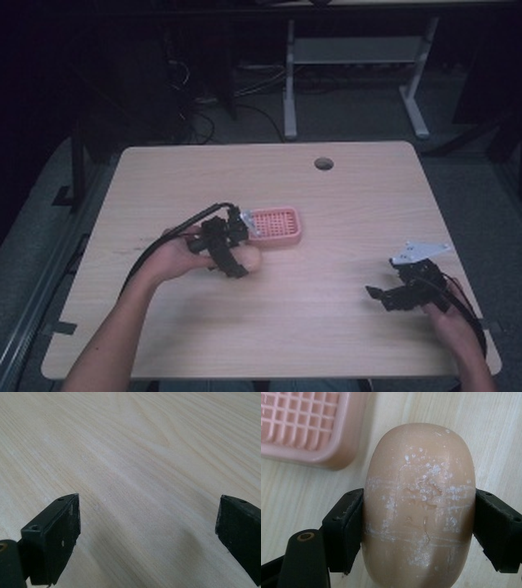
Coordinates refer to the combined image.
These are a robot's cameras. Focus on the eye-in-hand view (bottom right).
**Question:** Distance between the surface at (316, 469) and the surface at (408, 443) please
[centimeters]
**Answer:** 10.1 cm

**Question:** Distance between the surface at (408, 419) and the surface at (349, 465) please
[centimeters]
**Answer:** 6.1 cm

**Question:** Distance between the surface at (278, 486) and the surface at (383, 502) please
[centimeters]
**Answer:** 11.8 cm

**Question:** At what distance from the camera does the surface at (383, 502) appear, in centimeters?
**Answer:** 7.8 cm

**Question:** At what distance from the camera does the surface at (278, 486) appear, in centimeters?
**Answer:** 15.3 cm

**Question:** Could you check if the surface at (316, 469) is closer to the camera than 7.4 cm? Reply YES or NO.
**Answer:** NO

